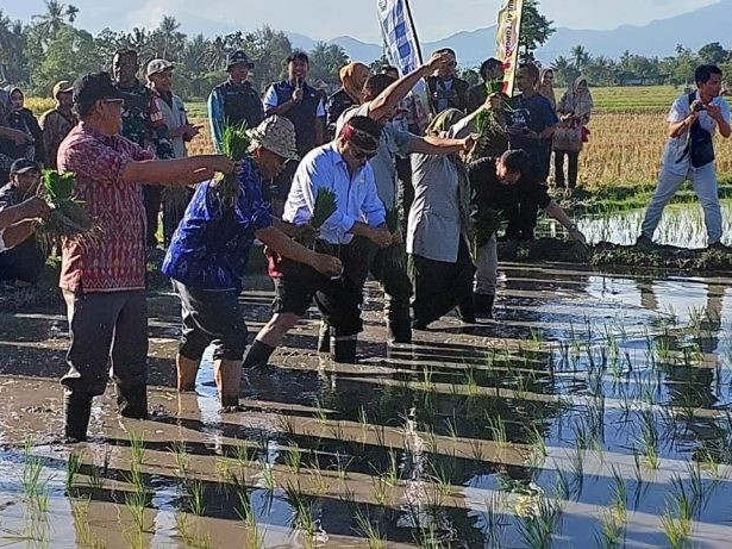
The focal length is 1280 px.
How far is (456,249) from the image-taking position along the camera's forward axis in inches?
317

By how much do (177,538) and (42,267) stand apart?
5.95 meters

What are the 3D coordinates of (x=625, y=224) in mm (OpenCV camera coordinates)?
(2807, -541, 13835)

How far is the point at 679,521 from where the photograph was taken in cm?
460

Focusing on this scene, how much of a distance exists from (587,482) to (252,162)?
226cm

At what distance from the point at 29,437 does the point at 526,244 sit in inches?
258

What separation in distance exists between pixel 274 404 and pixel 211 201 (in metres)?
1.19

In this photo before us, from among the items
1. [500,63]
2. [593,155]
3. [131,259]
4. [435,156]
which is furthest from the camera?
[593,155]

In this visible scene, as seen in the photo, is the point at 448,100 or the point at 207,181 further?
the point at 448,100

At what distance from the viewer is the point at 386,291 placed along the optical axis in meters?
8.16

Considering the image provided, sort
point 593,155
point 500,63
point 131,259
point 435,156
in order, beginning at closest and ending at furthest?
1. point 131,259
2. point 435,156
3. point 500,63
4. point 593,155

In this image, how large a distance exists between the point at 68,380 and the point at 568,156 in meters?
11.7

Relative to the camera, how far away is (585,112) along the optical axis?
16.9 meters

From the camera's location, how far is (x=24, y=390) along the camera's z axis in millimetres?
7041

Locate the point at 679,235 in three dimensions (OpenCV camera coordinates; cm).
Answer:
(316, -40, 1291)

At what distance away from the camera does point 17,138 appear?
32.1 ft

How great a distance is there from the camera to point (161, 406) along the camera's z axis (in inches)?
260

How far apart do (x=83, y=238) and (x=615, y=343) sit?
365 centimetres

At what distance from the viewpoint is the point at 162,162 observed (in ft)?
17.7

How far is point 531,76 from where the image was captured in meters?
11.7

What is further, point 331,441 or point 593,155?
point 593,155

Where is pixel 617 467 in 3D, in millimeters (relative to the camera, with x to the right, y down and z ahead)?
(1064, 817, 5416)

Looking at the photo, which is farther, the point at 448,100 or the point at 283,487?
the point at 448,100
